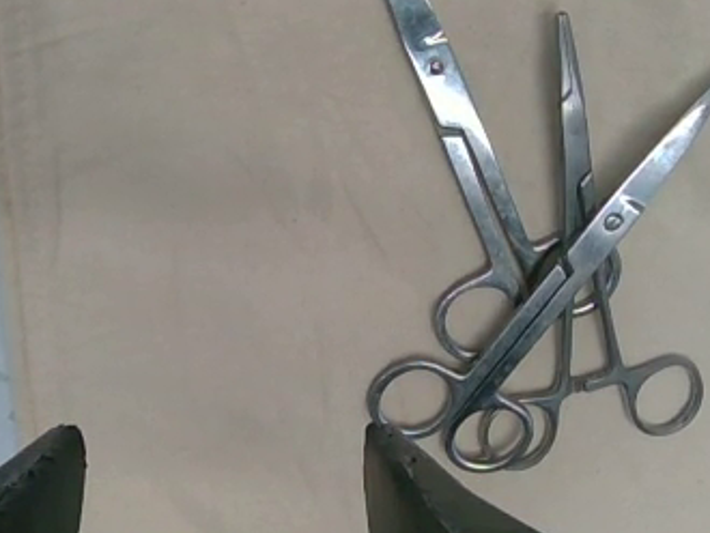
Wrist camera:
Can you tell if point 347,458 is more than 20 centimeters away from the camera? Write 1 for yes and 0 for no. 1
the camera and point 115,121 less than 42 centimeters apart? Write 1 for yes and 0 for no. 1
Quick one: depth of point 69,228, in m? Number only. 0.218
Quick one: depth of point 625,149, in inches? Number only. 9.2
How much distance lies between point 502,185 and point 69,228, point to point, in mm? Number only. 117
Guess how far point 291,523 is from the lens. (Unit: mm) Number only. 271
